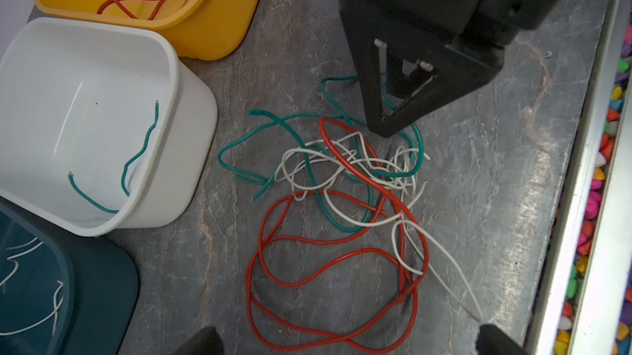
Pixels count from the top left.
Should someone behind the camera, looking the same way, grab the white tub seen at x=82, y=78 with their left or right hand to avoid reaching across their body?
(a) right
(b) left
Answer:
(b)
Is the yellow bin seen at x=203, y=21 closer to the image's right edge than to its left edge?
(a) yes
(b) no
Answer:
(b)
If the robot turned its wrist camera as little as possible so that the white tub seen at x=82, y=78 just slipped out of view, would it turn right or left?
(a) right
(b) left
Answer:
(a)
